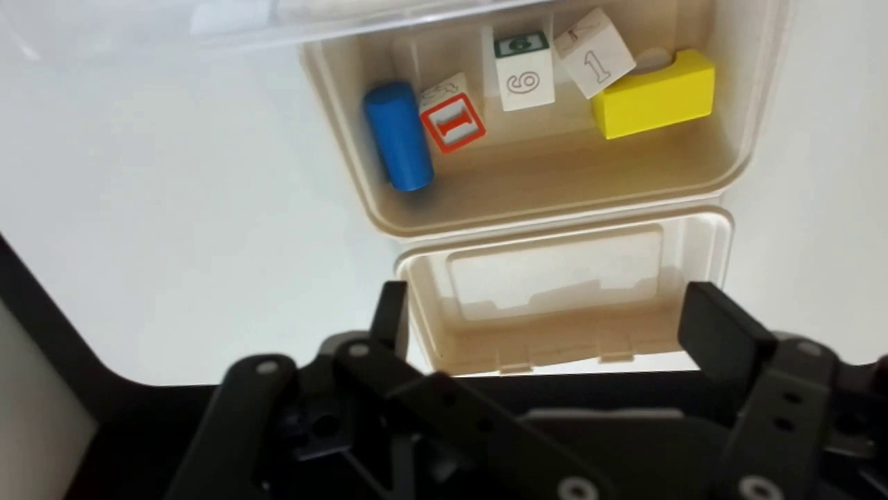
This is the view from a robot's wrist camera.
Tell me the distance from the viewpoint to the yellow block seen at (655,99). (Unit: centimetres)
26.8
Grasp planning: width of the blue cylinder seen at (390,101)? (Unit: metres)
0.028
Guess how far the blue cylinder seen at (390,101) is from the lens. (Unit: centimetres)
28.1
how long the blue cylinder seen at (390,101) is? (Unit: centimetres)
6.4
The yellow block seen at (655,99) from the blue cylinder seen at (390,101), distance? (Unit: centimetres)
14.1
